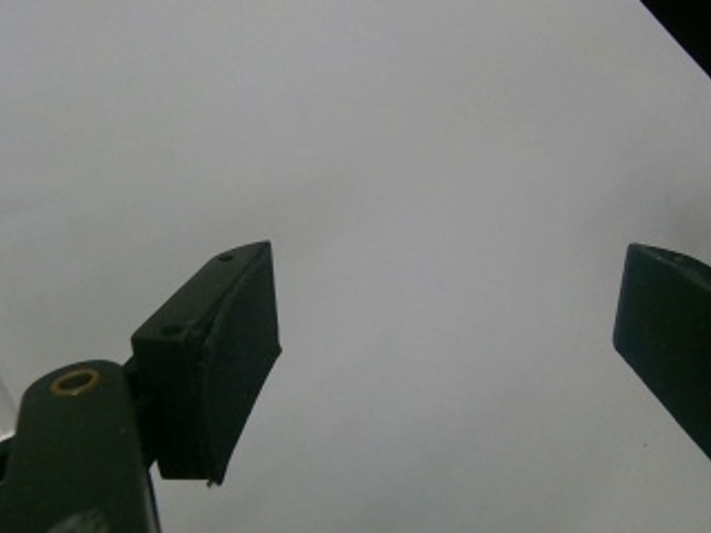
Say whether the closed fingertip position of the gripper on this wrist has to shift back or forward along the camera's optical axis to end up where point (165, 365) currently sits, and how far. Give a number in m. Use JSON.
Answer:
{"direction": "back", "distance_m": 0.041}

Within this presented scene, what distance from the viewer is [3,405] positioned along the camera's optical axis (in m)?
0.179

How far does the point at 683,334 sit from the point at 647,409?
0.713 ft

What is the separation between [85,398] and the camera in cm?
6.5

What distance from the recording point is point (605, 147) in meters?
0.335

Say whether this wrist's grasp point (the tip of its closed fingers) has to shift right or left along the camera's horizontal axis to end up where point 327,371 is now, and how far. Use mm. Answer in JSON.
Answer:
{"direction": "left", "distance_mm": 32}

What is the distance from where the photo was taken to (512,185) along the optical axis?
11.47 inches

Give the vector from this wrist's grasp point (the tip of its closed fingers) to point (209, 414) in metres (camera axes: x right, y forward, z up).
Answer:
(-0.041, -0.039, -0.019)

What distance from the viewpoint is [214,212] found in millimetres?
228

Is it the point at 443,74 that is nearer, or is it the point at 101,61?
the point at 101,61

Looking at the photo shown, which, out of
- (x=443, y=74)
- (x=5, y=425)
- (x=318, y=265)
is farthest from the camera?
(x=443, y=74)

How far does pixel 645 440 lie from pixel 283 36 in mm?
304

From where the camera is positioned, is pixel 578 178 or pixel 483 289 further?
pixel 578 178

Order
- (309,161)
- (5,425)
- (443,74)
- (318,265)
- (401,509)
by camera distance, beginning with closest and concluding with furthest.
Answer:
1. (5,425)
2. (401,509)
3. (318,265)
4. (309,161)
5. (443,74)

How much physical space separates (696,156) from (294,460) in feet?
1.260

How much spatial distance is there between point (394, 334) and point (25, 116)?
188mm

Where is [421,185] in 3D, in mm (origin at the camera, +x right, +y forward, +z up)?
(37, 270, 46)

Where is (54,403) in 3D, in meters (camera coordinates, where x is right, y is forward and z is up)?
(-0.038, 0.064, -0.017)

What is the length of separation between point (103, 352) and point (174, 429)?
140 millimetres

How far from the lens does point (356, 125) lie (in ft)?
0.894

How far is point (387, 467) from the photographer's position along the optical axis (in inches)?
8.05

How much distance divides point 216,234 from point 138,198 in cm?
3.6

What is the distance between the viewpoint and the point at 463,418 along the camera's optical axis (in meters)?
0.223

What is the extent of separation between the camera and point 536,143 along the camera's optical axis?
31.4 centimetres

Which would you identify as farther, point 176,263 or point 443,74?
point 443,74

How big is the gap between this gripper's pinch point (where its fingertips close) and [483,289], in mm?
153

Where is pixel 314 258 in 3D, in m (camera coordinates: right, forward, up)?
(-0.019, 0.233, 0.004)
